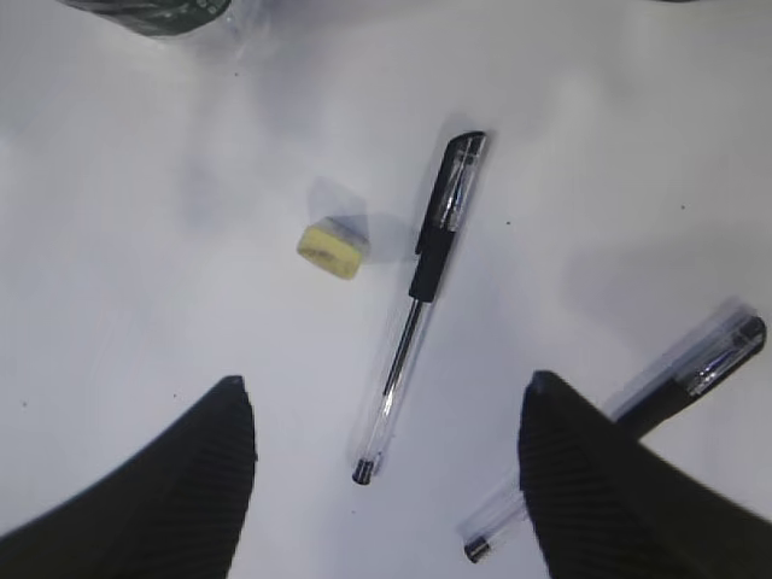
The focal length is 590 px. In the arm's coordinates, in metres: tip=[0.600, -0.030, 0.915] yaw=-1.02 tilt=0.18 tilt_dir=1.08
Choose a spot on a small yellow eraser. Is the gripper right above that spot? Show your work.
Small yellow eraser: at (331, 246)
Spot straight below the gripper: (403, 249)
Error right in the picture ≈ -0.024 m
Error up in the picture ≈ 0.008 m
Picture right, in the arm's axes = (cos(yaw), sin(yaw)) = (cos(-1.02), sin(-1.02)) = (0.523, -0.852)
Picture up, in the arm's axes = (-sin(yaw), cos(yaw)) = (0.852, 0.523)
Move = error right * picture right + error up * picture up = -0.024 * (0.523, -0.852) + 0.008 * (0.852, 0.523) = (-0.006, 0.025) m
New position = tip + move = (0.600, -0.030) + (-0.006, 0.025) = (0.594, -0.005) m
Distance to move = sqrt((-0.006)^2 + 0.025^2) = 0.026 m
Lined up (within 0.02 m)? 0.026 >= 0.02, so no
